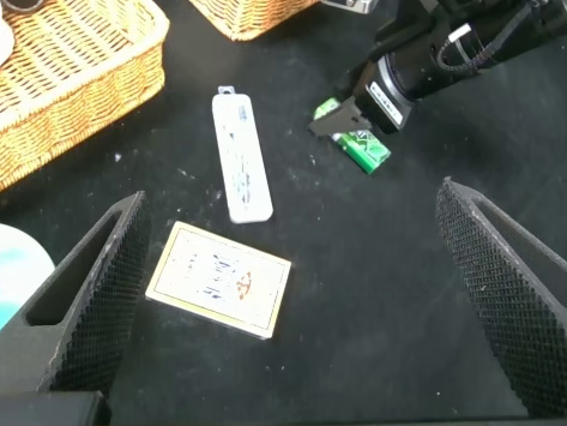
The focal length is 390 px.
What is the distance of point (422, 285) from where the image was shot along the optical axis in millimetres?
357

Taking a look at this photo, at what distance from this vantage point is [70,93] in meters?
0.261

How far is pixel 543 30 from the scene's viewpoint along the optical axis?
26.6 cm

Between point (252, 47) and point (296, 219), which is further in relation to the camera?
point (252, 47)

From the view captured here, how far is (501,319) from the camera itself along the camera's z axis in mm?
95

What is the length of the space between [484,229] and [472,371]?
11.63 inches

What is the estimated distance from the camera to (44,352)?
0.220ft

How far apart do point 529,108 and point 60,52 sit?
0.529 metres

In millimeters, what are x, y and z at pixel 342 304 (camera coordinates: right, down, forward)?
(49, 76, 328)

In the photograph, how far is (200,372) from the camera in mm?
276

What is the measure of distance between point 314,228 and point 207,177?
10.5 centimetres

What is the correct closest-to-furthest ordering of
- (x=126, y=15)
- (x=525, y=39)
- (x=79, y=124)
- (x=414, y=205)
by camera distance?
(x=525, y=39) < (x=79, y=124) < (x=126, y=15) < (x=414, y=205)

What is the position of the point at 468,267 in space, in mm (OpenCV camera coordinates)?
(50, 15, 108)

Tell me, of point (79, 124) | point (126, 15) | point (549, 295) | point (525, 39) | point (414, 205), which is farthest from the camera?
point (414, 205)

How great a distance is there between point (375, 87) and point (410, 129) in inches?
4.40

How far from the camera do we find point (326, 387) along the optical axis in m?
0.299

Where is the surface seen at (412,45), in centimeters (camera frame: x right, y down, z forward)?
(10.6, -13.8, 32.3)

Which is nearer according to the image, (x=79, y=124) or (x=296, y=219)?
(x=79, y=124)

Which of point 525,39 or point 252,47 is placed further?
point 252,47

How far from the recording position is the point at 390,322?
0.335 m

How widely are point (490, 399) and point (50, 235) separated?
381mm

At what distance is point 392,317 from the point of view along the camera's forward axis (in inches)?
13.25

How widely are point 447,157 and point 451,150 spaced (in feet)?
0.039
